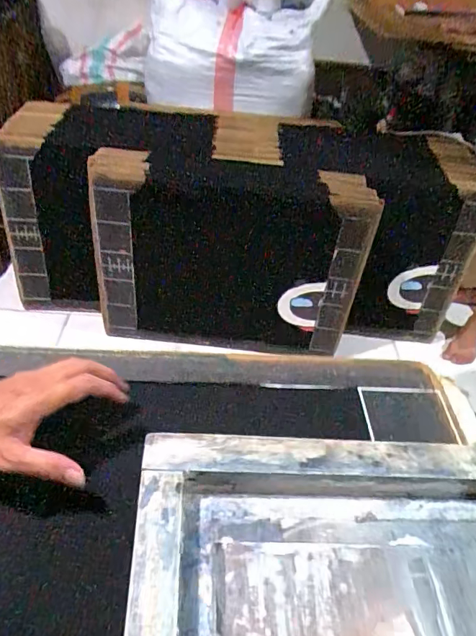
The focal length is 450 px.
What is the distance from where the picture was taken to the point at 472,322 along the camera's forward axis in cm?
168.5

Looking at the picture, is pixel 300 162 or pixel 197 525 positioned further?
pixel 300 162

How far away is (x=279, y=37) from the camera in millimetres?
1357

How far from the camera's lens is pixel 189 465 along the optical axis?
396mm

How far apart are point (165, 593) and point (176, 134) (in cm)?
137.8

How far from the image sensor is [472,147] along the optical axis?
169.6 cm

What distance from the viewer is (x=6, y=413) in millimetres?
388

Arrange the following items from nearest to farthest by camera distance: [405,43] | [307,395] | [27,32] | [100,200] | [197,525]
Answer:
[197,525]
[307,395]
[100,200]
[405,43]
[27,32]

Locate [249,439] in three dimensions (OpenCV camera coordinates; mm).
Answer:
(11, 115, 425)

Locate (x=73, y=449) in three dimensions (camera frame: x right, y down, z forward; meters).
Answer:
(-0.155, 0.124, 0.422)

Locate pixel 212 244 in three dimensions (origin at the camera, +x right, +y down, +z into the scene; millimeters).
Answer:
(-81, -230, 1393)

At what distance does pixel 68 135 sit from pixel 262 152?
2.007 feet

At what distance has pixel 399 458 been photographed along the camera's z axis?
1.412ft

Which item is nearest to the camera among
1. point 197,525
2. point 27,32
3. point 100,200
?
point 197,525

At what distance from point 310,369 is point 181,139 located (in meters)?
1.121

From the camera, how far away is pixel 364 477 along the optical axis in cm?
41.8

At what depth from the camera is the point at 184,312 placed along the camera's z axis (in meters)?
1.509

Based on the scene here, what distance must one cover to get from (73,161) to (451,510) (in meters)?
1.362

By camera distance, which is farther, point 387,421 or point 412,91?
point 412,91

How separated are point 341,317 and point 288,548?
1134 mm

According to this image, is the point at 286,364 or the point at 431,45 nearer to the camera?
the point at 286,364

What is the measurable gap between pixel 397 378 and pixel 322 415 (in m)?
0.113

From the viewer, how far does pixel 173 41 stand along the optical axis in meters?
1.447
